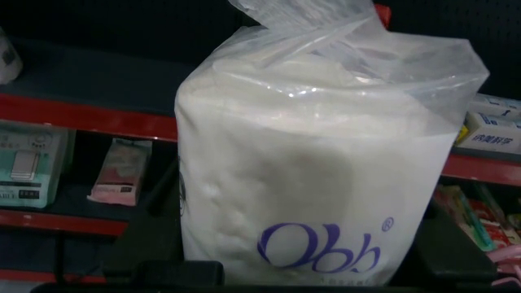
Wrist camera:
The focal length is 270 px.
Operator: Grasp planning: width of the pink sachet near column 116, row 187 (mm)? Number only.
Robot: 123
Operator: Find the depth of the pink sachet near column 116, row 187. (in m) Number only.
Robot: 0.710
